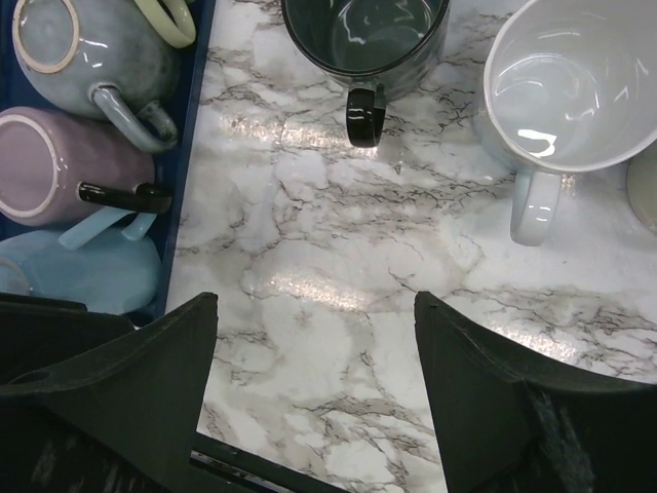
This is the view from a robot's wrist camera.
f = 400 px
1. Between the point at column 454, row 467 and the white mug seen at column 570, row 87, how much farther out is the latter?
16.1 cm
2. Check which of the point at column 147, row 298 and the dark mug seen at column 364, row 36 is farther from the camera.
The point at column 147, row 298
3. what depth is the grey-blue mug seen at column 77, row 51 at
25.2 cm
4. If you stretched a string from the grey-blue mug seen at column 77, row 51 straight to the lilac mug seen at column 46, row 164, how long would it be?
7.8 cm
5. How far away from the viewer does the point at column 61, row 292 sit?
26.2 cm
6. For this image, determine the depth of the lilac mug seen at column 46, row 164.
27.2 cm
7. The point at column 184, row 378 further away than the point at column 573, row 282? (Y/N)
N
